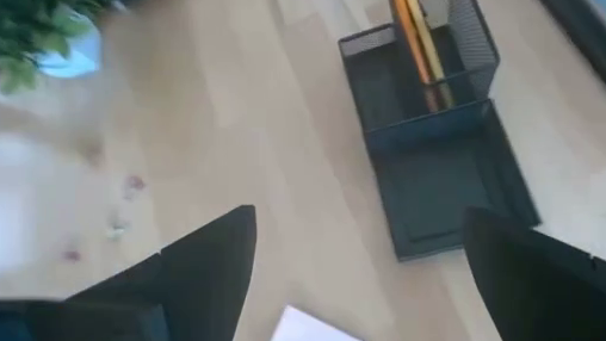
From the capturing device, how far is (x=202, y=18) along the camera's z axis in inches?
18.60

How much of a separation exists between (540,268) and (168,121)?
42.6 centimetres

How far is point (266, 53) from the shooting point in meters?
0.429

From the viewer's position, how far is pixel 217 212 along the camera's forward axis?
1.279 feet

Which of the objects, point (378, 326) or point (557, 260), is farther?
point (378, 326)

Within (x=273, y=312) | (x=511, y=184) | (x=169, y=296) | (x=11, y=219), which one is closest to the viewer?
(x=169, y=296)

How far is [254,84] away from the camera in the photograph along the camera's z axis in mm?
421

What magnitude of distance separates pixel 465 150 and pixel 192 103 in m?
0.293

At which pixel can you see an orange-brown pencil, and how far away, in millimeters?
[406, 23], 288 millimeters

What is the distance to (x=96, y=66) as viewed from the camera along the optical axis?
497 mm

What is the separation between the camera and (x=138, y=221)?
0.415 metres

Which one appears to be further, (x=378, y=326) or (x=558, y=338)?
(x=378, y=326)

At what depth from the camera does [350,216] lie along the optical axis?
1.144 ft

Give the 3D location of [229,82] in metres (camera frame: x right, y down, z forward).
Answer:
(-0.081, -0.097, 0.432)

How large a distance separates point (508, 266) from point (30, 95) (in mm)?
614

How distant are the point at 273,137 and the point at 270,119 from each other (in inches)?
0.83

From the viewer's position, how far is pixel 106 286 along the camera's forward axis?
0.214ft

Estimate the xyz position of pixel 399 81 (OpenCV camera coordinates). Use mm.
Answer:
(92, -85, 365)
